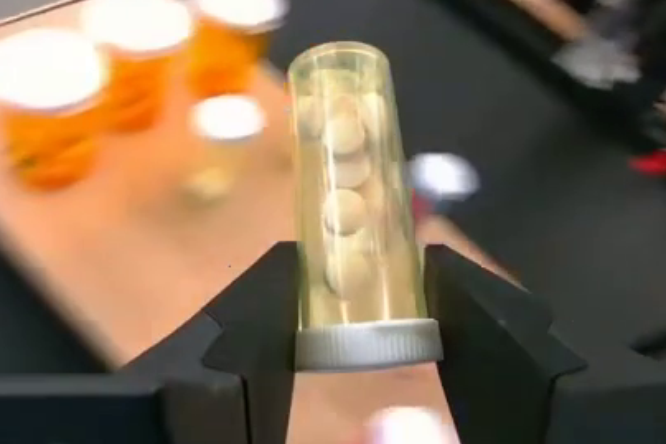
* **the orange bottle seen at (56, 104) - width (centimeters):** 4.9
* **length estimate for the orange bottle seen at (56, 104) (centimeters):** 7.6
* **farthest of the pale bottle seen at (350, 210) and the orange bottle seen at (56, 104):** orange bottle
